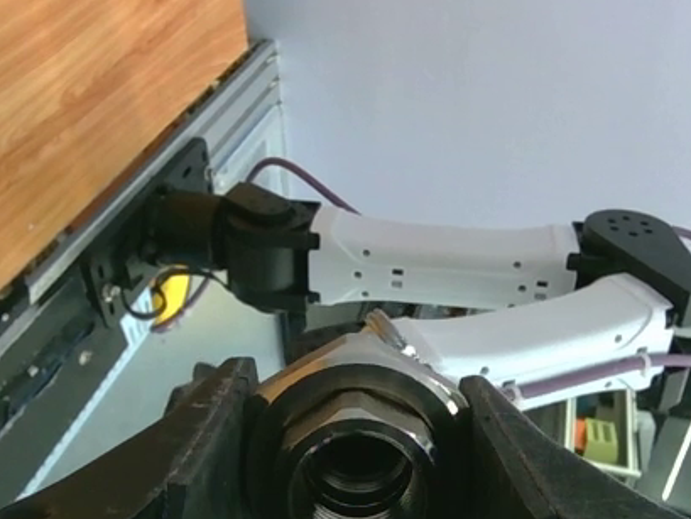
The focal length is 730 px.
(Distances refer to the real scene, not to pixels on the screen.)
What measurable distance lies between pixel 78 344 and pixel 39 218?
0.102 metres

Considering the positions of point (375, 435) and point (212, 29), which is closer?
point (375, 435)

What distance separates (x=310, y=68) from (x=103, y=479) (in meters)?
0.787

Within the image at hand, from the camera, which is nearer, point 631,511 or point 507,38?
point 631,511

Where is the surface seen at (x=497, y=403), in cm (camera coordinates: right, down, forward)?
(2.4, 2.2, 11.3)

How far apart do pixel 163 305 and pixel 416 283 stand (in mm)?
237

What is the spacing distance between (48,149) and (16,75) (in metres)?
0.054

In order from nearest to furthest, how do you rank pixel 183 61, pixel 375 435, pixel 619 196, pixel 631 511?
pixel 631 511
pixel 375 435
pixel 183 61
pixel 619 196

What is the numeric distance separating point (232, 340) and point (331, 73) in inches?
12.66

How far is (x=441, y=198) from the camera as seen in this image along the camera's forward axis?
88.4cm

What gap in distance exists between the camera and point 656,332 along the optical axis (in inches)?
17.46

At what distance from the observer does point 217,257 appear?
576 mm

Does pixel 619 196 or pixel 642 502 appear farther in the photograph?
pixel 619 196

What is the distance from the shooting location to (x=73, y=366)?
52.3 cm

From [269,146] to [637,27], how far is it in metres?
0.410

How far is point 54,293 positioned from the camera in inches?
19.60

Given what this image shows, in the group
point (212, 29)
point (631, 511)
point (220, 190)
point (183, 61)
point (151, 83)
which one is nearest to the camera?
point (631, 511)

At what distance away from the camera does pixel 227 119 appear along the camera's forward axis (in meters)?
0.733

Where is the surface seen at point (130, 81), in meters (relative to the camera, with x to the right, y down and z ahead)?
(-0.161, -0.133, 0.556)

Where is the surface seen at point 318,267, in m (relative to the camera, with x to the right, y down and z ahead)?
(-0.020, 0.007, 0.541)

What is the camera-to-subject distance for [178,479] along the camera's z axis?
0.082 metres

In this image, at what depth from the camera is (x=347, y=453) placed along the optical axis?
12.2 cm

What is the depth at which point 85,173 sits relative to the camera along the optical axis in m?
0.513
